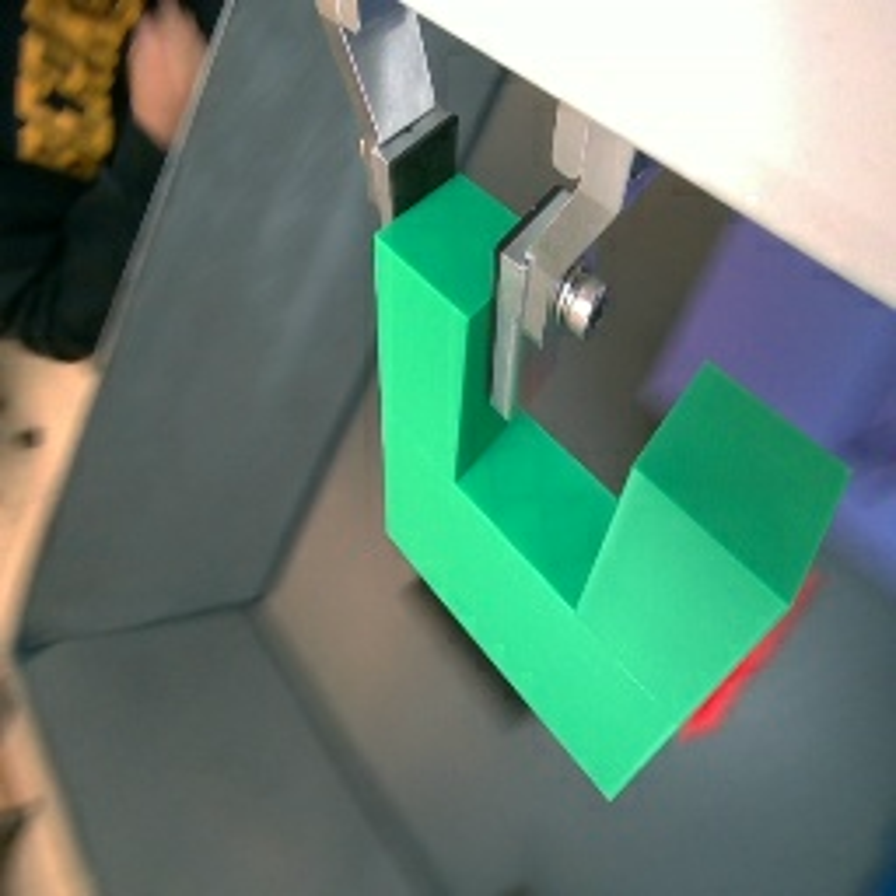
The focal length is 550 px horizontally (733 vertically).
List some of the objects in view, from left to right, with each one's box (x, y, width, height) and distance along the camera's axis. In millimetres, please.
1. purple block: [644, 220, 252, 368]; 313 mm
2. red block: [679, 570, 143, 172]; 354 mm

